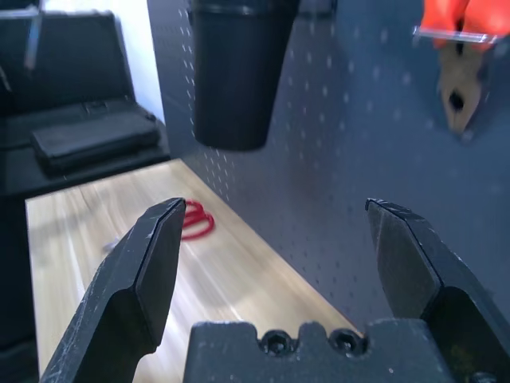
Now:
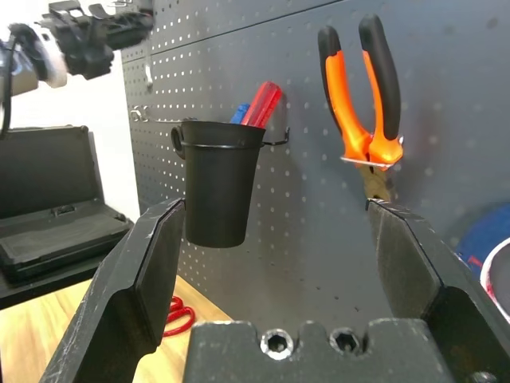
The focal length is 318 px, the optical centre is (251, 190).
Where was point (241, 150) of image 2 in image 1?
[266, 19]
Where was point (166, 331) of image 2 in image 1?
[183, 235]
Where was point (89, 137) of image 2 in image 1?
[116, 25]
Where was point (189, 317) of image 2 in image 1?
[208, 224]
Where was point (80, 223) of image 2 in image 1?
[110, 119]
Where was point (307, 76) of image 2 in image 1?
out of view
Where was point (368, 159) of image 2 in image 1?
[459, 30]
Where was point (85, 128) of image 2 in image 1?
[111, 14]
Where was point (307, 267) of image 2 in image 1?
[340, 184]
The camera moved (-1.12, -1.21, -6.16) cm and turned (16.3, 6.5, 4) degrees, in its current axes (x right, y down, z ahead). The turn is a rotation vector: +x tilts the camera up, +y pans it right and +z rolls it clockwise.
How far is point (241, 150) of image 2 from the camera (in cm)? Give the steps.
Match in image 1: (266, 19)
Lens distortion: small
Without the rotation = (266, 19) rotated by (-16.3, -6.5, -4) degrees = (222, 123)
Disparity in y = 123 - 150 = -27 px
Pixels from centre = 123 - 190 = -67 px
Depth = (focal length * move down - pixels from centre * move ahead) / disparity = (318 * (-1.21) - (-67) * (-6.16)) / (-27) = (-384.78 - 412.72) / (-27) = -797.5 / (-27) = 29.5 cm
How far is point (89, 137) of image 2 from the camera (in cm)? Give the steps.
Match in image 1: (116, 25)
Lens distortion: small
Without the rotation = (116, 25) rotated by (-16.3, -6.5, -4) degrees = (79, 132)
Disparity in x = 79 - 89 = -10 px
Pixels from centre = 79 - 251 = -172 px
Depth = (focal length * move right - pixels from centre * move ahead) / disparity = (318 * (-1.12) - (-172) * (-6.16)) / (-10) = (-356.16 - 1059.52) / (-10) = -1415.68 / (-10) = 141.6 cm
